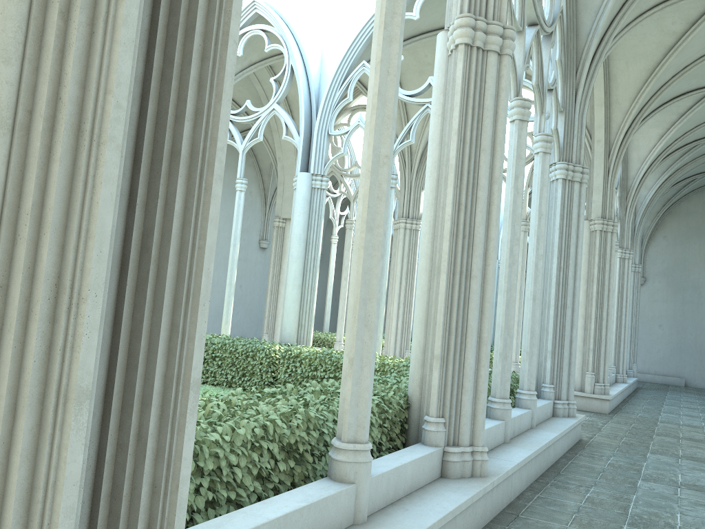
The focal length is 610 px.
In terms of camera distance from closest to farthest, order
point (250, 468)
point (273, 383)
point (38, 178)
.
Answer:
point (38, 178), point (250, 468), point (273, 383)

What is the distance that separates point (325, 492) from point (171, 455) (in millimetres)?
1552

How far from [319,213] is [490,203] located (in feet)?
21.5

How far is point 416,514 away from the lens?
3750 millimetres

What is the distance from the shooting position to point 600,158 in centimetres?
1319

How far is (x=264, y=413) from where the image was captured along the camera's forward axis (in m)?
3.86

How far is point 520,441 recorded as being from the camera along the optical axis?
6.51 metres

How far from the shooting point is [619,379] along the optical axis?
660 inches

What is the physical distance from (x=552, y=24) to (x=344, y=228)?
21147 millimetres

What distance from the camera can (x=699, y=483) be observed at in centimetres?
693

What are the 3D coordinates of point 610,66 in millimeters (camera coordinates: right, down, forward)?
(5297, -4067, 12544)

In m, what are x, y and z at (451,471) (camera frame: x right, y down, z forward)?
(0.76, 1.59, 4.69)

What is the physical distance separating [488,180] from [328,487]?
2.84 meters

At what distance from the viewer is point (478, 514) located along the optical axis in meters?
4.58

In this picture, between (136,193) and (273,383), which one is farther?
(273,383)

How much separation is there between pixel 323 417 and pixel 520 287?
10.8 meters

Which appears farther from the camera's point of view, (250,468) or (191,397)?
(250,468)

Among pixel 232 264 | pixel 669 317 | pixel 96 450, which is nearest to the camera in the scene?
pixel 96 450

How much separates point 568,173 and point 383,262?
6.30m

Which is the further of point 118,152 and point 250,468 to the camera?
point 250,468

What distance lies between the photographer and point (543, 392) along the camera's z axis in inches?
346

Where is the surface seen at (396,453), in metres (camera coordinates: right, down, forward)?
(0.31, 1.34, 4.34)

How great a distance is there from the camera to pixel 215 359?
10.9 m
